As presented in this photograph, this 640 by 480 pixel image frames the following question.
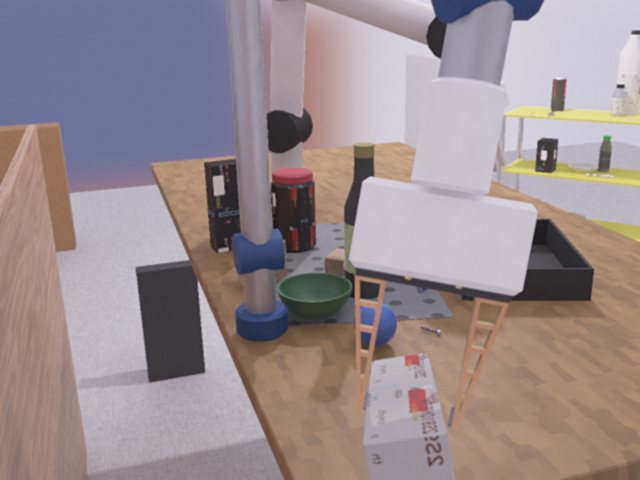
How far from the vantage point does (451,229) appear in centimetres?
45.4

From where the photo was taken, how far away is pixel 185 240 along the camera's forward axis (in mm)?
1336

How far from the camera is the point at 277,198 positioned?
1217mm

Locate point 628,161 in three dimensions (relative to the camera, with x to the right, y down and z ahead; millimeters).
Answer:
(2660, -677, 5954)

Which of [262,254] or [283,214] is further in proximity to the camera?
[283,214]

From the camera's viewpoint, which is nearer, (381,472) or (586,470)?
(381,472)

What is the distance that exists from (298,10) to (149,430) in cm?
154.4

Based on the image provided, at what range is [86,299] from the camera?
3387 millimetres

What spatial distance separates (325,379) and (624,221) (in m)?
4.039

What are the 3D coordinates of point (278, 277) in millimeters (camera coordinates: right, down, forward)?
(-67, 61, 1114)

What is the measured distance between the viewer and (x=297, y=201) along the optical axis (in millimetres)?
1210

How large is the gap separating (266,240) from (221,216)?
36.3cm

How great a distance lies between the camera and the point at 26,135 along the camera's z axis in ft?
5.653

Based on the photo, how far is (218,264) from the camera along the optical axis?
3.952 feet

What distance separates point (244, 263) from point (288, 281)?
0.492 feet

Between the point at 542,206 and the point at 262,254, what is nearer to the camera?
the point at 262,254

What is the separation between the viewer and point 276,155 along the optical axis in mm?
1485
